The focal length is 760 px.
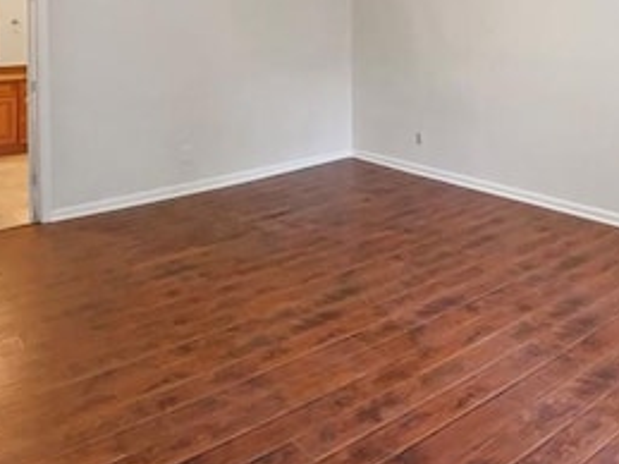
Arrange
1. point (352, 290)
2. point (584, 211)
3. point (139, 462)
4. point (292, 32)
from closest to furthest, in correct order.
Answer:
point (139, 462) < point (352, 290) < point (584, 211) < point (292, 32)

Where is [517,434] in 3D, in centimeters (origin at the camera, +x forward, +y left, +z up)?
(315, -87, -82)

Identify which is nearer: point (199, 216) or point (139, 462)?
point (139, 462)

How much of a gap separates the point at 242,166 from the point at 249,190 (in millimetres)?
388

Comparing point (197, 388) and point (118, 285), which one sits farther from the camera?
point (118, 285)

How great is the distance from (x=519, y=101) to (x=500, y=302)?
251 centimetres

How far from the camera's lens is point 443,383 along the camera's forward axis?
3.57m

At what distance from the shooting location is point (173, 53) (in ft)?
22.0

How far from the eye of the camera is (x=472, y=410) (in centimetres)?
335

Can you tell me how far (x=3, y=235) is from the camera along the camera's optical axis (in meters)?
6.06

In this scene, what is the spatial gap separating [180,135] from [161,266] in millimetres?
2003

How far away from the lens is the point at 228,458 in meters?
3.12

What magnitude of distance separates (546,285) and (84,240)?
3.35 metres

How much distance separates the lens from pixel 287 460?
3083 millimetres

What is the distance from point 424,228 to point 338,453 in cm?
297

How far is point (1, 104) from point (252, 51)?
11.2ft

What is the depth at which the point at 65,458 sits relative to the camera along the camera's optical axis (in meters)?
3.19

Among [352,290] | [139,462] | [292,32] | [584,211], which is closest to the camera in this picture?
[139,462]

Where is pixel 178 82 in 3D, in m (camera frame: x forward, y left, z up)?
(6.82, 1.14, 1.34)

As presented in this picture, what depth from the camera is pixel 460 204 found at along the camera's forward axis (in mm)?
6435

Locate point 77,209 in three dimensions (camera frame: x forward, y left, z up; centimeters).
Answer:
(647, 185, 22)

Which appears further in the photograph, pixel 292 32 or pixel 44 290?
pixel 292 32

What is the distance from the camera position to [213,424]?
3.36 metres
